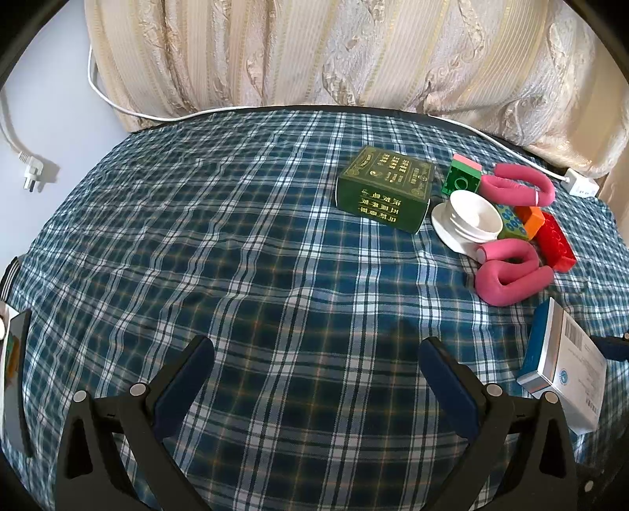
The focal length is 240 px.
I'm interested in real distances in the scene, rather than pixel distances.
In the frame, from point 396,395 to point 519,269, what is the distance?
4.83 inches

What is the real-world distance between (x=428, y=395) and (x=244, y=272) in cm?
12.8

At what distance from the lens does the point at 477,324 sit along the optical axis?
4.80 inches

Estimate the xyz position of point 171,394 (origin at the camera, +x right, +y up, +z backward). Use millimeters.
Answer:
(-49, -44, -64)

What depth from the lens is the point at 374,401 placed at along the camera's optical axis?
102 mm

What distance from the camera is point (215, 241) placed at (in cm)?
16.6

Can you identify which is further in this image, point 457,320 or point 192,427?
point 457,320

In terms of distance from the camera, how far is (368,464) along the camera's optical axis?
0.274 ft

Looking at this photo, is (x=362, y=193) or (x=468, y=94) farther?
(x=468, y=94)

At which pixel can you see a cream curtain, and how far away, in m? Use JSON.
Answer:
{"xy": [354, 59], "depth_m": 0.279}

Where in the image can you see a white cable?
[130,112]

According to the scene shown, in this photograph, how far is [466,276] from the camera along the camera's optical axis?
142 millimetres

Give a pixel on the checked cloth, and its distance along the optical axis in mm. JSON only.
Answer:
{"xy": [236, 256], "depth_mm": 157}

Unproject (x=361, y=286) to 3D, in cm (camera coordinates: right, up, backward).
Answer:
(2.7, -1.2, -14.1)

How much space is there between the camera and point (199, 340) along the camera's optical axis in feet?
0.307

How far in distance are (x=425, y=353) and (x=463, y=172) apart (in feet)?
0.545

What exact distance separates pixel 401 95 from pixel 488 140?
6.86 inches

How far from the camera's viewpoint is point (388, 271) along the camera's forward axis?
0.481 ft

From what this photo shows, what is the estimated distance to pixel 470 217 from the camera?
0.152 metres

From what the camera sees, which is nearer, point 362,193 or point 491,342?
point 491,342
